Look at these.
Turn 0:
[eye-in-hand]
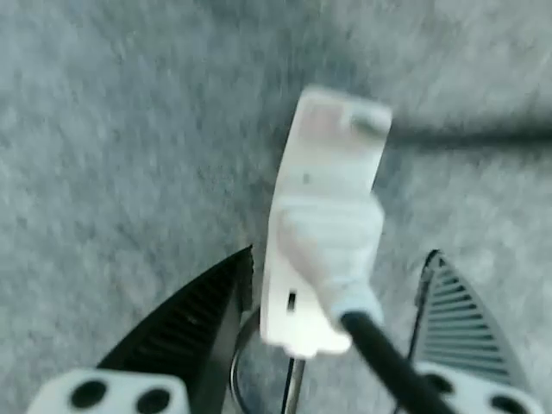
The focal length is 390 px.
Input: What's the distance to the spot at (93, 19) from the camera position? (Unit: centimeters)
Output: 15.7
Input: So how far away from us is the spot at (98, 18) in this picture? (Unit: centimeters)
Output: 15.6
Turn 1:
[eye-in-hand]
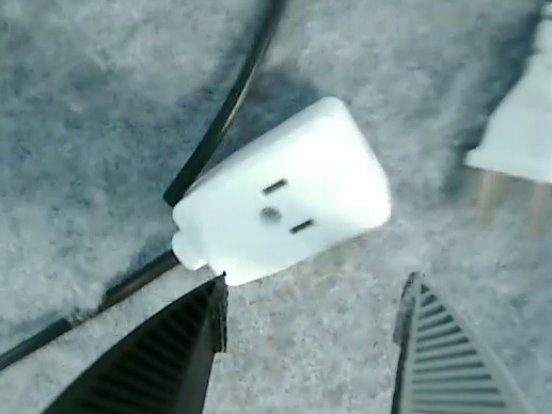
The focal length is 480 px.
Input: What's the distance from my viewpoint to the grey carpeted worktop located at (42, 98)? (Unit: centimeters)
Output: 14.3
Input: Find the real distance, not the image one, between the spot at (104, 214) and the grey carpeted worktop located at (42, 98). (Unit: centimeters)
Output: 4.0
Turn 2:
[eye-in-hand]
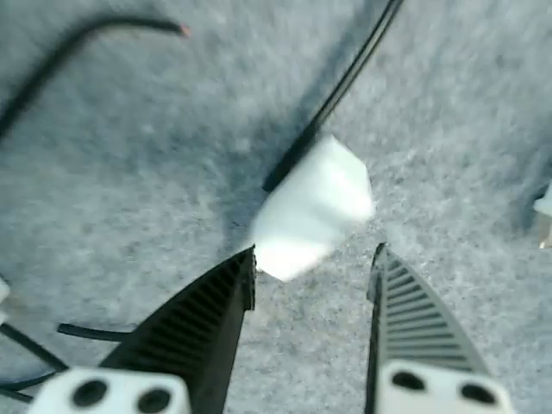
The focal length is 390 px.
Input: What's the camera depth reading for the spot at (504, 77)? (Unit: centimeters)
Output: 14.8
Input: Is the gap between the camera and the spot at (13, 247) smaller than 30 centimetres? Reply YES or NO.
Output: YES.
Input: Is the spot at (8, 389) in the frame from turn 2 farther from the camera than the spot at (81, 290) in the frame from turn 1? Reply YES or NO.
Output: YES.
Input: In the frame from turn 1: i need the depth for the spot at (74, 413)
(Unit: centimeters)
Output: 8.1
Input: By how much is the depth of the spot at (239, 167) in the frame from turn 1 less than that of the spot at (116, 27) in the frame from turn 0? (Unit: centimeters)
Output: 2.4
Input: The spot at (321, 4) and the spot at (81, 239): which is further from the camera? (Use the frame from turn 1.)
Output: spot at (81, 239)
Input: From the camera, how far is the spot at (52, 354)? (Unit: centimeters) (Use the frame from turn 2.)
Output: 20.9
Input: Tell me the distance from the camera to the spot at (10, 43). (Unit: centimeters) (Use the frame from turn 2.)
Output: 14.3
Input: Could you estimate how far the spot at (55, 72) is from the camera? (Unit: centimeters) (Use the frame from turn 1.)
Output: 14.0
